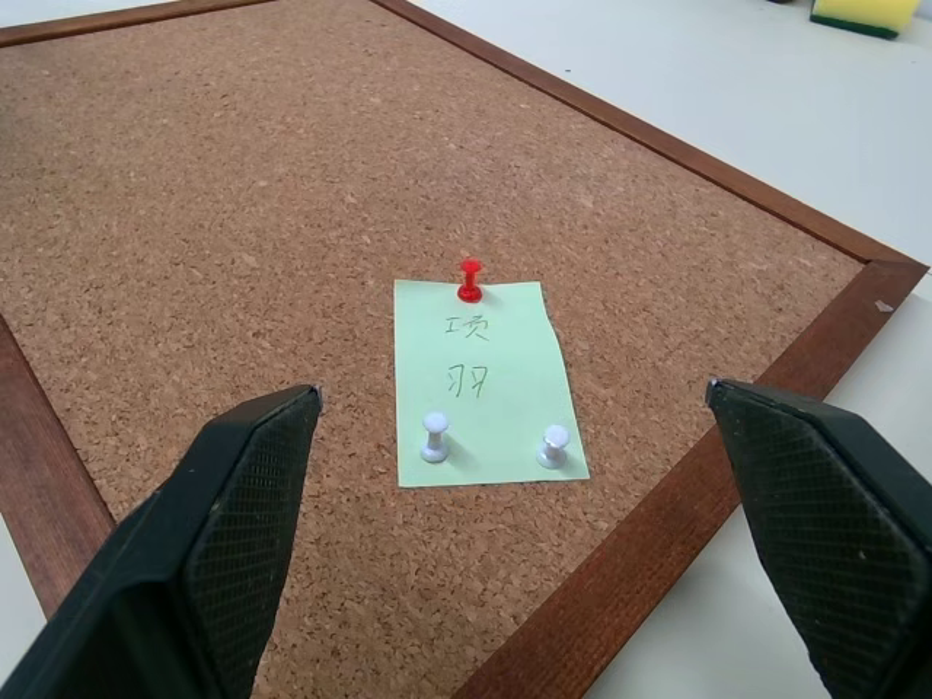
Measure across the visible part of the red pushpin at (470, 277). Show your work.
Physical span ≈ 1.5 cm
Opposite edges: (470, 257), (470, 302)
Apparent span = 302 - 257 = 45 px
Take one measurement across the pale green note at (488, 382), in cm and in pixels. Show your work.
Physical span ≈ 5.0 cm
Opposite edges: (395, 384), (567, 381)
Apparent span = √((567 - 395)² + (384 - 381)²) = 172 px
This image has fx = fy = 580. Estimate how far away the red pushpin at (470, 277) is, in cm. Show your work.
Distance = focal length · physical span / apparent span = 580 · 1.5 / 45 = 19.3 cm
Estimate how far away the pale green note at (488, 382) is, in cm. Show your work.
Distance = focal length · physical span / apparent span = 580 · 5.0 / 172 = 16.9 cm
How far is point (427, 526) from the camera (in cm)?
13.9
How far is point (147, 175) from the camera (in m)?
0.222
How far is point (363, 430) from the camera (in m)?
0.155
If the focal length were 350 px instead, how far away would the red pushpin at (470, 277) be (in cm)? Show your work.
Distance = focal length · physical span / apparent span = 350 · 1.5 / 45 = 11.7 cm
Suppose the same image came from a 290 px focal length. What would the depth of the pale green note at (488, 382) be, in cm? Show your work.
Distance = focal length · physical span / apparent span = 290 · 5.0 / 172 = 8.4 cm
